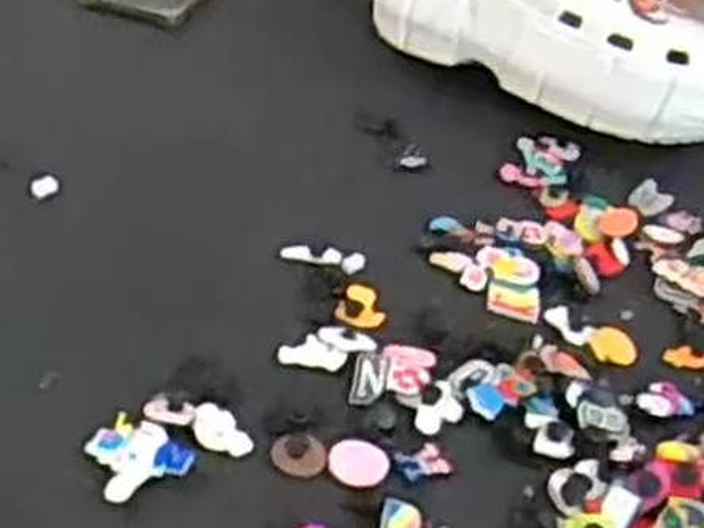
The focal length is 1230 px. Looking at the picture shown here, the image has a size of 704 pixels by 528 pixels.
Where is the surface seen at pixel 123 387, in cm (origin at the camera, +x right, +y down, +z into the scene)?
(-10.5, 5.6, 56.4)

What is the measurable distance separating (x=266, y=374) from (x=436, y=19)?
33.4 cm

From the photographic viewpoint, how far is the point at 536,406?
0.590 meters

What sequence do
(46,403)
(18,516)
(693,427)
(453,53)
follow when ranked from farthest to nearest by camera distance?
(453,53) > (693,427) > (46,403) > (18,516)

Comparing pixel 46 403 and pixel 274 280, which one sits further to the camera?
pixel 274 280

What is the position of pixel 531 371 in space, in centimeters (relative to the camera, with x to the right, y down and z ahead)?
(9.0, 5.3, 61.0)

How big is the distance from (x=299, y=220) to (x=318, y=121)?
120 millimetres

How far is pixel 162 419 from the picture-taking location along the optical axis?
0.549 meters

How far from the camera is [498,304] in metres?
0.665

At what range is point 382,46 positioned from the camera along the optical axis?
88.1 cm

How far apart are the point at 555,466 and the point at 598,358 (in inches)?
3.62

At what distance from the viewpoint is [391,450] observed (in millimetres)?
559

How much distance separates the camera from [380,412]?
0.573 meters

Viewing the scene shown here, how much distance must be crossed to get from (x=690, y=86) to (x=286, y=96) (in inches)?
10.30

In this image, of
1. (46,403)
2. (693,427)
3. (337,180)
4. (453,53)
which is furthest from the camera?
(453,53)

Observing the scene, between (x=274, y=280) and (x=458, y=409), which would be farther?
(x=274, y=280)

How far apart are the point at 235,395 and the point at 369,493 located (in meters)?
0.083

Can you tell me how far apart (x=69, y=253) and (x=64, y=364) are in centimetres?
8.2

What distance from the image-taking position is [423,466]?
55.4 centimetres

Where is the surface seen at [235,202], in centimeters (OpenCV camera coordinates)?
(-6.5, -3.4, 69.0)

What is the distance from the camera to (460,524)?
1.751 feet

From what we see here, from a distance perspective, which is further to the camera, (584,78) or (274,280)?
(584,78)

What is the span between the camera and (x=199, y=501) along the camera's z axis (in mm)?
514
